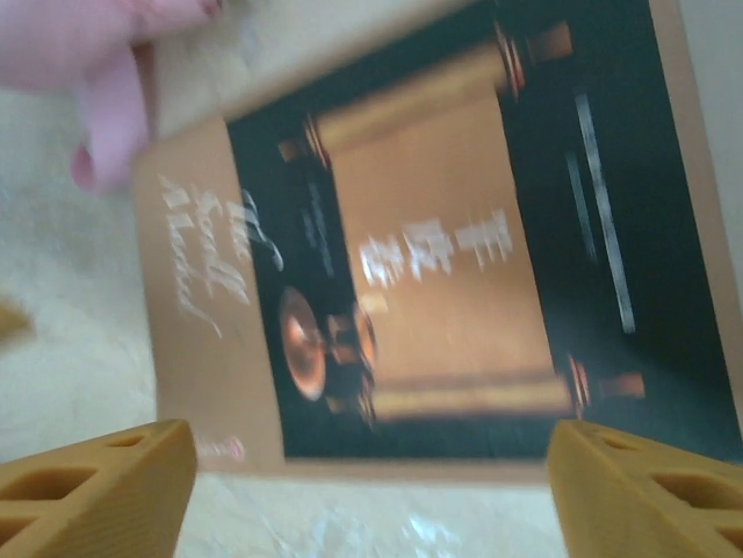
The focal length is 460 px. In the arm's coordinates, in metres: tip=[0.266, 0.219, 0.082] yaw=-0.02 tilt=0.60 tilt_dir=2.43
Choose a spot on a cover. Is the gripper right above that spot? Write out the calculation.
Cover: pixel (441, 245)
Going straight down, the gripper lands at: (454, 371)
Error right in the image ≈ -0.005 m
Error up in the image ≈ 0.039 m
Image right, in the arm's axes = (cos(yaw), sin(yaw)) = (cos(-0.02), sin(-0.02)) = (1.000, -0.020)
Image up, in the arm's axes = (-sin(yaw), cos(yaw)) = (0.020, 1.000)
Move = error right × image right + error up × image up = -0.005 × (1.000, -0.020) + 0.039 × (0.020, 1.000) = (-0.004, 0.039) m
Target = tip + move = (0.266, 0.219) + (-0.004, 0.039) = (0.262, 0.258) m
Distance to move = √((-0.004)² + 0.039²) = 0.039 m
Lined up (within 0.02 m)? 0.039 ≥ 0.02, so no
